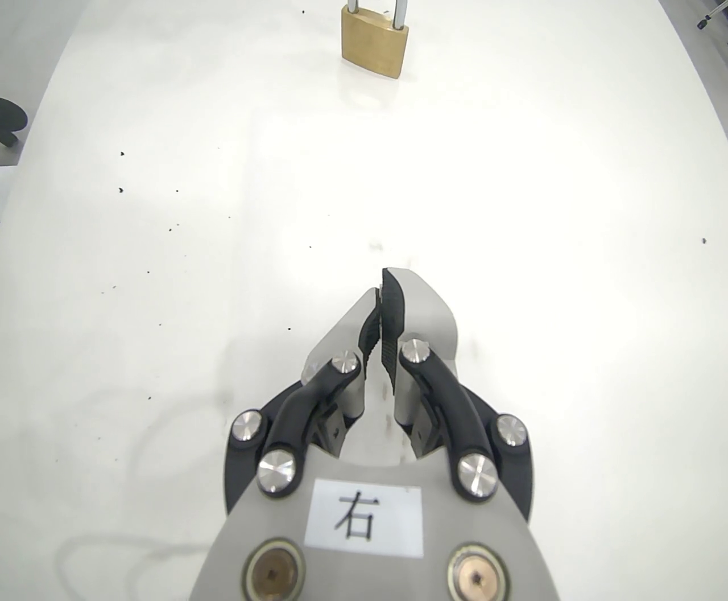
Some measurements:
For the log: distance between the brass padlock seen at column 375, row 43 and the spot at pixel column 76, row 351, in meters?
0.254 meters
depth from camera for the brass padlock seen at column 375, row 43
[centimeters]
17.1 centimeters
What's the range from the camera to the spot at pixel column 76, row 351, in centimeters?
13.1 centimeters
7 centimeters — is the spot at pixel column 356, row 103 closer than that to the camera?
No
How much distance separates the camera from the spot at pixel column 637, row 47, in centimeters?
21.8 centimeters
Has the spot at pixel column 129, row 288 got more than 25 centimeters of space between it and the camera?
No
